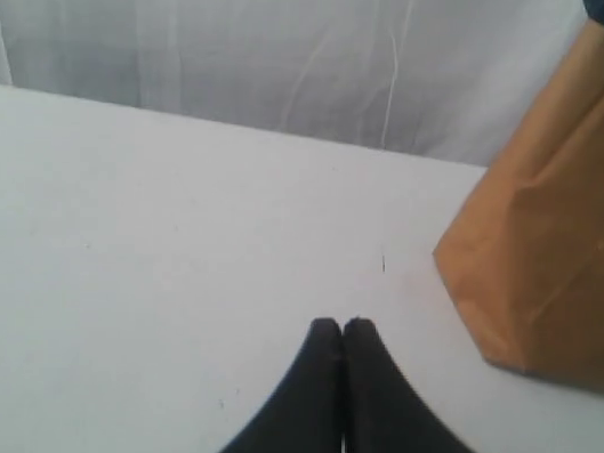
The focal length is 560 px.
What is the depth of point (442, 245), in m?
0.549
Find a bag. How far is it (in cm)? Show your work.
Position in the image: (568, 258)
Edges: (567, 56), (567, 382)
Size in pixels = 382 − 56 = 326 px
Physical size ≈ 25.1 cm
Depth = focal length × physical size ÷ size in pixels = 560 × 25.1 ÷ 326 = 43.1 cm
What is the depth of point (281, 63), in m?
0.798
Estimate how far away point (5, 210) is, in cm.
53.0
